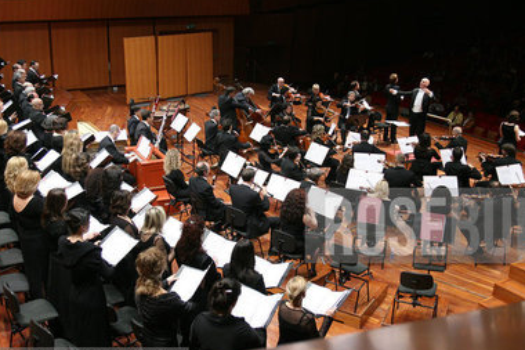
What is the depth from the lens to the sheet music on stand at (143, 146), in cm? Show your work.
Edge pixels: (143, 135), (143, 159)
Actual span parallel to the image plane ≈ 38.1 cm
Span in the image = 159 − 135 = 24 px
Focal length ≈ 590 px
Distance from the camera = focal length × actual span ÷ span in the image = 590 × 38.1 ÷ 24 = 936.6 cm
